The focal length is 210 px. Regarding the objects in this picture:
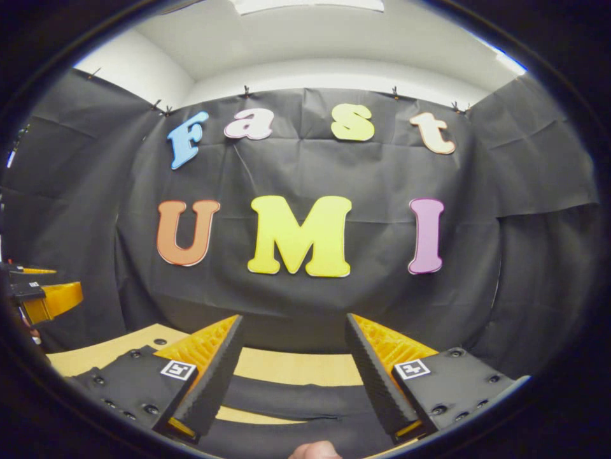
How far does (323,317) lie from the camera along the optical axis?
651 mm

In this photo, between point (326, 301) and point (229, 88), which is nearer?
point (326, 301)

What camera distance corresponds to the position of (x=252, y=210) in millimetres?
742

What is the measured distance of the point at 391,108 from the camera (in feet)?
2.513

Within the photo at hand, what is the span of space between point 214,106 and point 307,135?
1.895ft

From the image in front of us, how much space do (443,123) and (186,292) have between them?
1502 millimetres

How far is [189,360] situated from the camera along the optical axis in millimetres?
69

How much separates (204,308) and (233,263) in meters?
0.258

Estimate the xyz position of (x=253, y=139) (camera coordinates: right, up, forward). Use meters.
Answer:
(-0.217, 0.440, 0.779)

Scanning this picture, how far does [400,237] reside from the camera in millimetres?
680

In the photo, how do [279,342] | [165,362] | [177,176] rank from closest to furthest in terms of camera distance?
[165,362] < [279,342] < [177,176]

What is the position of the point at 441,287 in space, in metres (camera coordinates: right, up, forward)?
(0.537, -0.250, 0.645)

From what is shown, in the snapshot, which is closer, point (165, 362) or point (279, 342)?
point (165, 362)

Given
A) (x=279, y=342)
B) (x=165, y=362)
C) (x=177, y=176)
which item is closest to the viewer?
(x=165, y=362)

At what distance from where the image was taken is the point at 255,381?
1.397 feet

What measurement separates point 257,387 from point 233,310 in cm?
35.6

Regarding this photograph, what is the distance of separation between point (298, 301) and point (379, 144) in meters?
0.768

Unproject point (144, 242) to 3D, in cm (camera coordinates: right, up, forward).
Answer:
(-76.8, -6.5, 75.3)

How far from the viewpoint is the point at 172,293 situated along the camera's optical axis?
2.356 feet

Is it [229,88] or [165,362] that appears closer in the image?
[165,362]

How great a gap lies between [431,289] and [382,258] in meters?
0.261

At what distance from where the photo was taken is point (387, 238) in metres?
0.682

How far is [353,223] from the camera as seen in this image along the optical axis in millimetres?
704
